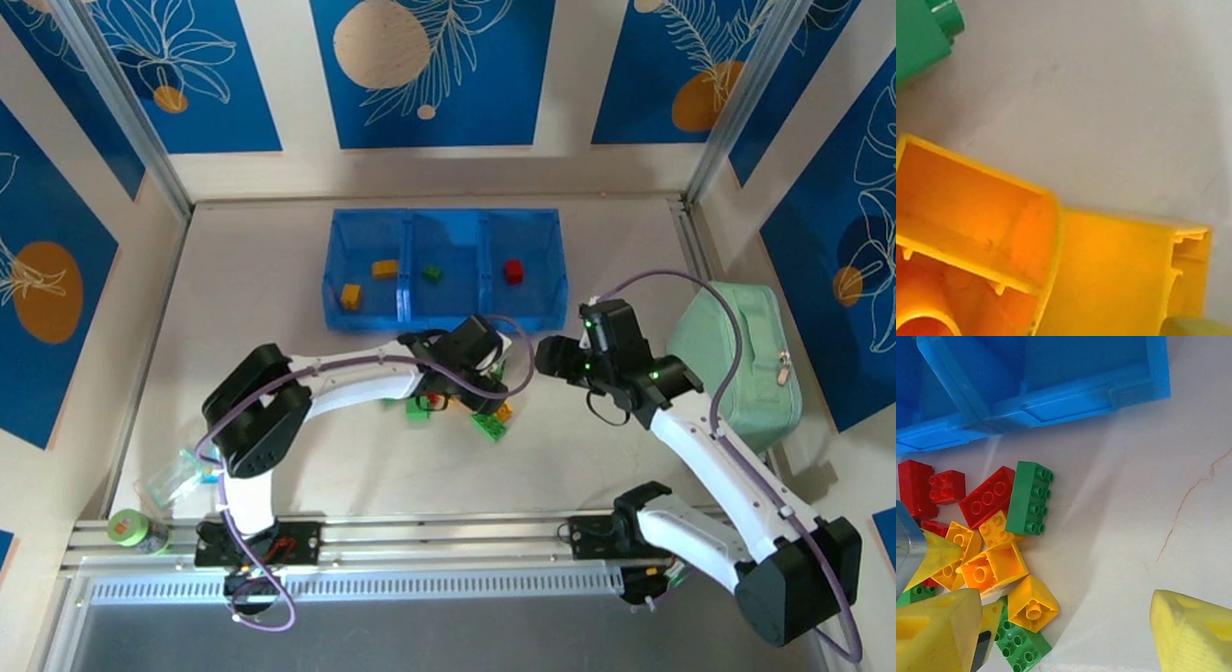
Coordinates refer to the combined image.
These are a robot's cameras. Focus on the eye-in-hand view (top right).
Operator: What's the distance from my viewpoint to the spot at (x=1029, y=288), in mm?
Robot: The spot at (x=1029, y=288) sits about 101 millimeters away.
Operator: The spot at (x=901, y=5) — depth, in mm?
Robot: About 102 millimeters.
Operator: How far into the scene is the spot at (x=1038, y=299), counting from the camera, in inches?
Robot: About 4.0 inches from the camera.
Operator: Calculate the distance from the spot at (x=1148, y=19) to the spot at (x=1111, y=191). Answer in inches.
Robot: ~1.7 inches
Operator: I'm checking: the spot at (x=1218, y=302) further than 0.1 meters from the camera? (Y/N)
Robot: Y
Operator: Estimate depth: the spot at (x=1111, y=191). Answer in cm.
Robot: About 14.9 centimeters from the camera.
